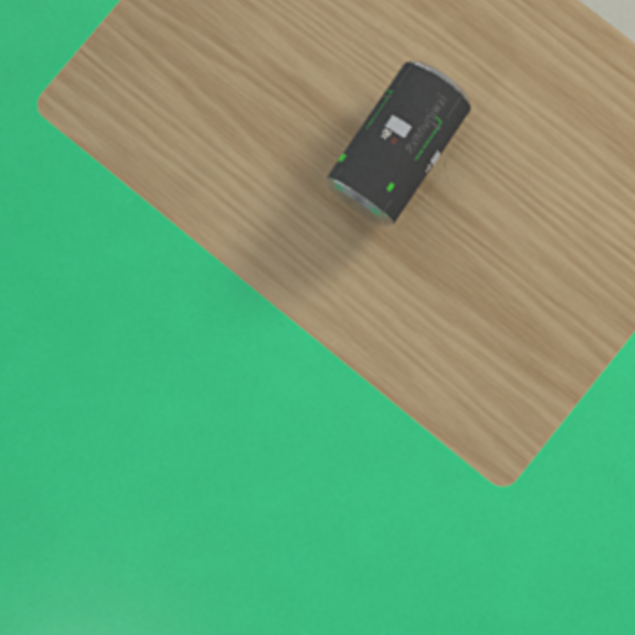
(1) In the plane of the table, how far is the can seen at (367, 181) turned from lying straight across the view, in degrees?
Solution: 56 degrees
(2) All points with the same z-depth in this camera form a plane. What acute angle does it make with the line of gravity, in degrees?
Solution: 81 degrees
